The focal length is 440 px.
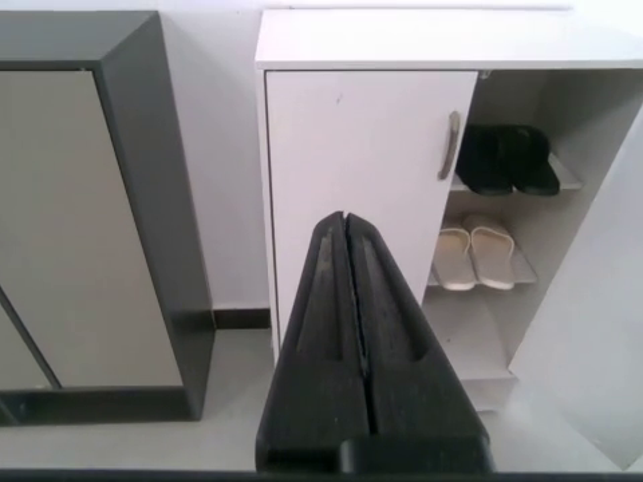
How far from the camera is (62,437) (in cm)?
85.3

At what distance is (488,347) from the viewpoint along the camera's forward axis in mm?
895

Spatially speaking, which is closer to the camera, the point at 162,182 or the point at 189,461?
the point at 162,182

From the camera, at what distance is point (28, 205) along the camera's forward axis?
54.1 centimetres

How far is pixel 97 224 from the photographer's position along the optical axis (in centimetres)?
56.6

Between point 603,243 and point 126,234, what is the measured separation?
67.0cm

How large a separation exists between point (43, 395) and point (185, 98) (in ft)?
2.21

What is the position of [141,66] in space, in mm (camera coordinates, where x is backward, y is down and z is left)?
(-570, -231, 238)

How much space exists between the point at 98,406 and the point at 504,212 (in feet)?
3.03

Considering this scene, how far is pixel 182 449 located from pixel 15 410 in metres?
0.34

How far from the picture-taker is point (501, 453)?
0.87 m

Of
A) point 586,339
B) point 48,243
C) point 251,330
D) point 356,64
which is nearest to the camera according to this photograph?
point 356,64

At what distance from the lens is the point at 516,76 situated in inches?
29.26

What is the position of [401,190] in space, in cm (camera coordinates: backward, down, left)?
(-56.6, -6.4, -10.3)

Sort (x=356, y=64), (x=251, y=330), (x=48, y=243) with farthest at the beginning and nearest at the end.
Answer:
(x=251, y=330), (x=48, y=243), (x=356, y=64)

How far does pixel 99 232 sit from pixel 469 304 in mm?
763

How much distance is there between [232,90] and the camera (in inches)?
28.69

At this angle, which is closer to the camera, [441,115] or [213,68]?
[441,115]

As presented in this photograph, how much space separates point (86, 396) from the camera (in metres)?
0.88

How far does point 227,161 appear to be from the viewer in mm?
809

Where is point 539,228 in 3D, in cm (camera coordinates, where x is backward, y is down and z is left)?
(-77.3, -2.2, -38.2)

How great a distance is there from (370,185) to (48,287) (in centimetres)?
49.0

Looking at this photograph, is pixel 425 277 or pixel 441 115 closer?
pixel 441 115
